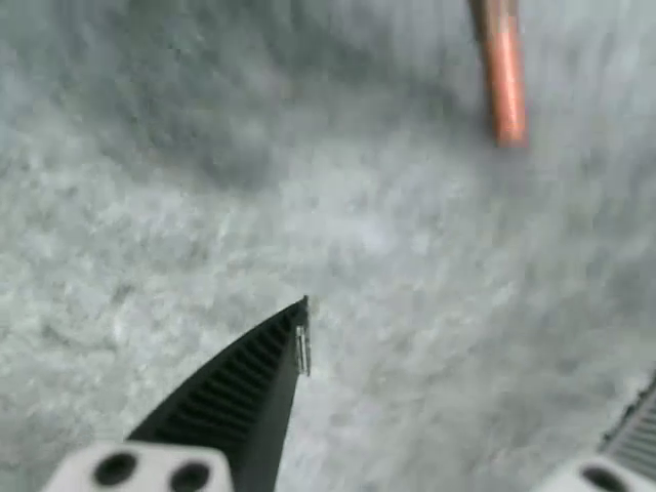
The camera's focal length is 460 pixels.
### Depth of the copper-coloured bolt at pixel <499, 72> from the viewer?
about 13.1cm

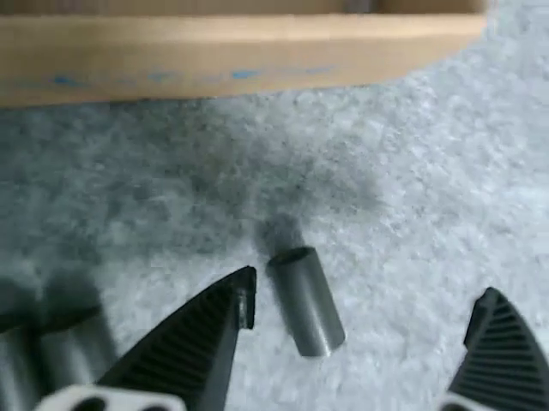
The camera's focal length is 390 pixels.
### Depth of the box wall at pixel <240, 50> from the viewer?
about 9.3cm

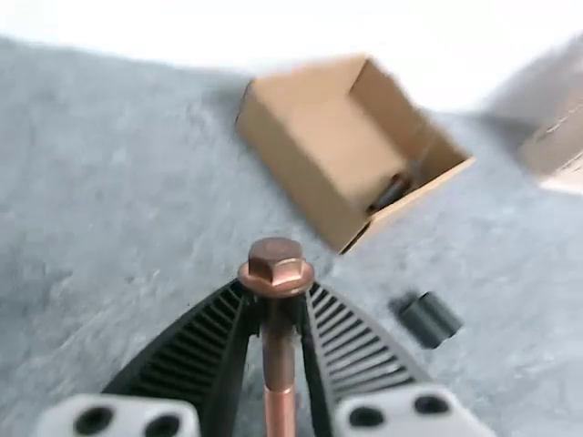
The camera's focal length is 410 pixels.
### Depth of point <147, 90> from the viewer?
about 36.3cm

